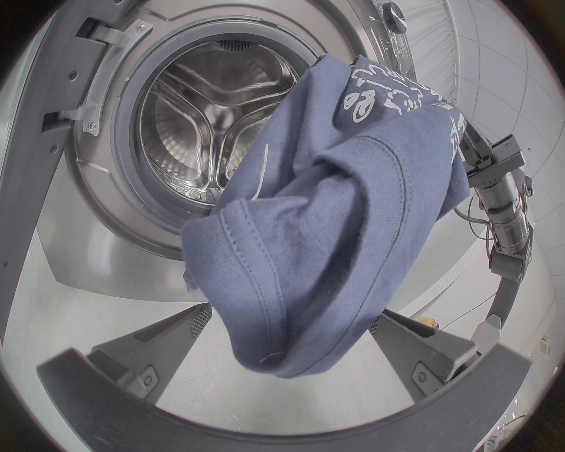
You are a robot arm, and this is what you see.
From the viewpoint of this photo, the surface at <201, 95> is 295 mm away.
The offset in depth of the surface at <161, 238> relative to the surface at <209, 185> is -281 mm.
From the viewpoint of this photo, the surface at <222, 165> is 468 mm away.
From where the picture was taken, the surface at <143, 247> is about 209 mm away.
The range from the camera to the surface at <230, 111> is 354 mm.
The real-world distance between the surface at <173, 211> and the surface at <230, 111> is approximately 323 mm.
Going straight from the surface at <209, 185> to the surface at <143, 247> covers 342 mm.
